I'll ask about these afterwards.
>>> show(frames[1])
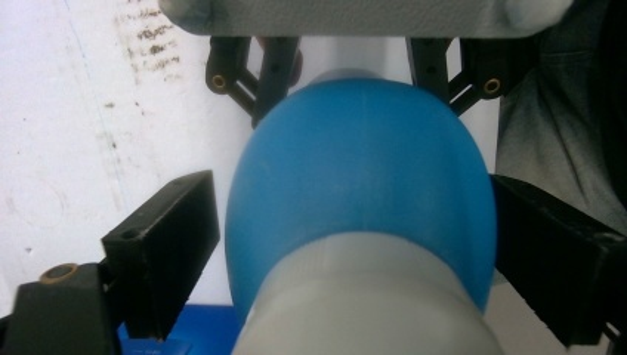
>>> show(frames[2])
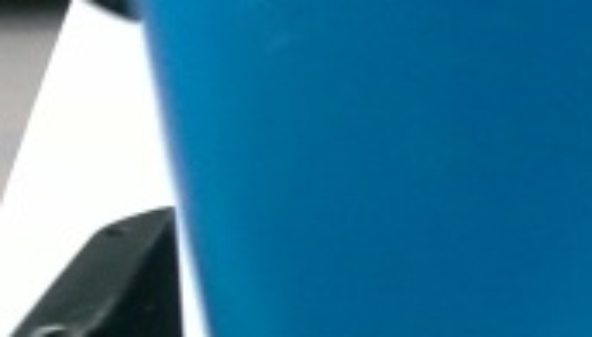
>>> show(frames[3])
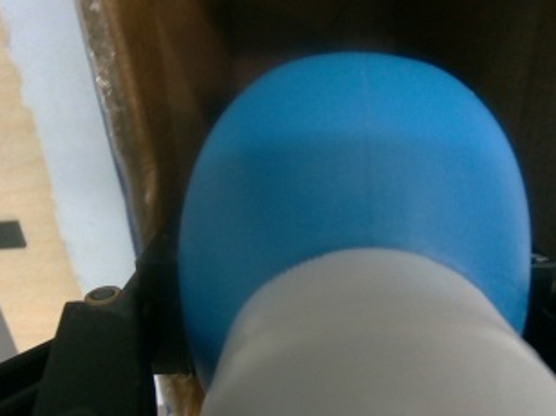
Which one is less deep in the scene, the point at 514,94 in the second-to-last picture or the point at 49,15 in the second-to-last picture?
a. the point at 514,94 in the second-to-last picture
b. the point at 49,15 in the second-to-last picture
a
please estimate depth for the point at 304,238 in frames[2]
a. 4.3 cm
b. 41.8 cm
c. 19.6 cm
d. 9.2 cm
a
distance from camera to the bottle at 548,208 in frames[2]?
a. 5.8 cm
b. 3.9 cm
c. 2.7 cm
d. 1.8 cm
b
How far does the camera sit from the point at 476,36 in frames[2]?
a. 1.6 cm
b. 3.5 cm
b
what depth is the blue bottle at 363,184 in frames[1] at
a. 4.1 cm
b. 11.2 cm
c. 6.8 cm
c
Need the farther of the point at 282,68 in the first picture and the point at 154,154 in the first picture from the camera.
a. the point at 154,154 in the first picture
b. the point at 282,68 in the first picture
a
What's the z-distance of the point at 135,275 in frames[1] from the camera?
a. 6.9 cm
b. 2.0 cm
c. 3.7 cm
a
